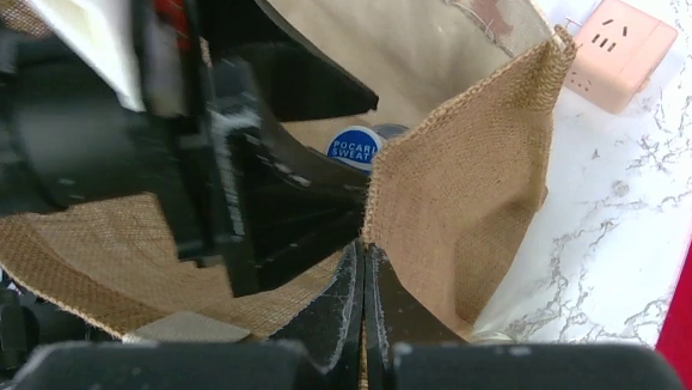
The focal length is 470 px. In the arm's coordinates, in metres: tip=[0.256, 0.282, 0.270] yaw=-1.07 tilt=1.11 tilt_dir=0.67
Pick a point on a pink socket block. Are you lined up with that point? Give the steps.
Pink socket block: pixel (617, 50)
Spot straight below the gripper: (464, 280)
Error right in the image ~ 0.122 m
Error up in the image ~ 0.156 m
Image right, in the arm's axes = (cos(yaw), sin(yaw)) = (cos(-1.07), sin(-1.07)) = (0.480, -0.877)
Image up, in the arm's axes = (-sin(yaw), cos(yaw)) = (0.877, 0.480)
Move = error right * image right + error up * image up = 0.122 * (0.480, -0.877) + 0.156 * (0.877, 0.480) = (0.195, -0.032) m
New position = tip + move = (0.256, 0.282) + (0.195, -0.032) = (0.451, 0.250) m
Distance to move = sqrt(0.195**2 + (-0.032)**2) = 0.198 m
Lined up (within 0.02 m)? 0.198 >= 0.02, so no
